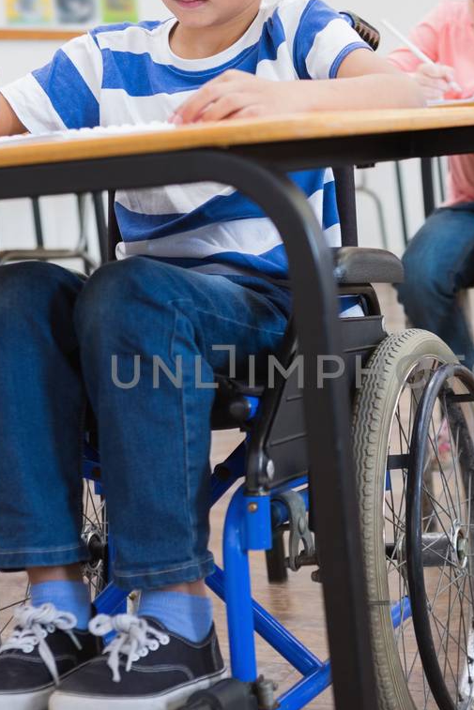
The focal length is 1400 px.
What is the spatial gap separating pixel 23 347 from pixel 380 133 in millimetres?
343

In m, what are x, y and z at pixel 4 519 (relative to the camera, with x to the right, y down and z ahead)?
(-0.19, 0.13, 1.14)

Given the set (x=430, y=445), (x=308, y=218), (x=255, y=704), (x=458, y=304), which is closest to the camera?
(x=308, y=218)

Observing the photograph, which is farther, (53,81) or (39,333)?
(53,81)

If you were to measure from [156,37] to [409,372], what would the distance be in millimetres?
436

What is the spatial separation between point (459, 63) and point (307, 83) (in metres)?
1.43

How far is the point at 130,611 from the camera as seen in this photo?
3.76ft

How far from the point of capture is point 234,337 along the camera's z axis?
1170mm

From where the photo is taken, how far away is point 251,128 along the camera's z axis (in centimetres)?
84

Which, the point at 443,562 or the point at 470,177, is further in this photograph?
the point at 470,177

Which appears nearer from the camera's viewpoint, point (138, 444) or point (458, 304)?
point (138, 444)

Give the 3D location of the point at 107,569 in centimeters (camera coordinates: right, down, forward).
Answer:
(-13, 22, 143)

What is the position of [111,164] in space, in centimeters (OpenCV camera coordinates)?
(-8, -12, 88)

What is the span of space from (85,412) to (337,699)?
40 centimetres

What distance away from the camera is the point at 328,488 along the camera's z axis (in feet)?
2.91

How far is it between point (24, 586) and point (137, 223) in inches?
41.8

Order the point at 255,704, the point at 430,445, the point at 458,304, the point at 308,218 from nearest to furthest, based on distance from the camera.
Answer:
the point at 308,218 → the point at 255,704 → the point at 430,445 → the point at 458,304

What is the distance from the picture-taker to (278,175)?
2.84ft

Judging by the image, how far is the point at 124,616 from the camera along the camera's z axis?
1.08 metres

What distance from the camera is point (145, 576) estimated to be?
1.09 m

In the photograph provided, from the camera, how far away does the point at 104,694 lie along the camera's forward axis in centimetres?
103

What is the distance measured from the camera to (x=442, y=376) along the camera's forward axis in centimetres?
129

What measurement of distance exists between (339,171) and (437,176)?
378 cm
